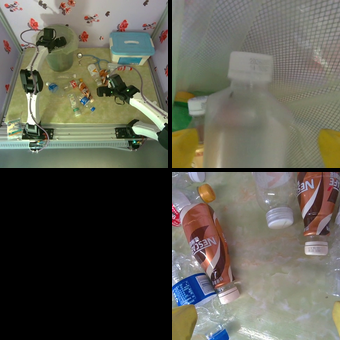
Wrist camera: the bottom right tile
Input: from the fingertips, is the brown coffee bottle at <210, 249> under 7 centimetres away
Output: No
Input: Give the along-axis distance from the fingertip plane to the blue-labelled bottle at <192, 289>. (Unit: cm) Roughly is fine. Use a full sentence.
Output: Counting only the direction the gripper points, the blue-labelled bottle at <192, 289> is ahead of the jaw tips by 9 centimetres.
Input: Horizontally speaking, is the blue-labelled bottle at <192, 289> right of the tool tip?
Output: No
